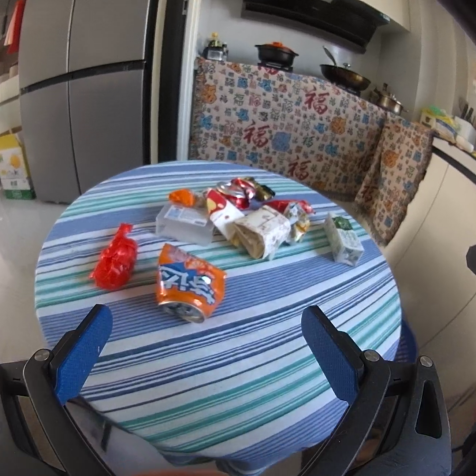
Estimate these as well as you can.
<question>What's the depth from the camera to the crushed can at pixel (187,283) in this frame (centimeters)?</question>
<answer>22.6</answer>
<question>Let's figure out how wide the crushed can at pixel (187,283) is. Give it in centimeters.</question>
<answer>7.7</answer>
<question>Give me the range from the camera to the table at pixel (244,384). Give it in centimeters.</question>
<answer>19.2</answer>
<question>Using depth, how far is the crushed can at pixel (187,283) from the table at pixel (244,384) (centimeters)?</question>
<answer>12.1</answer>
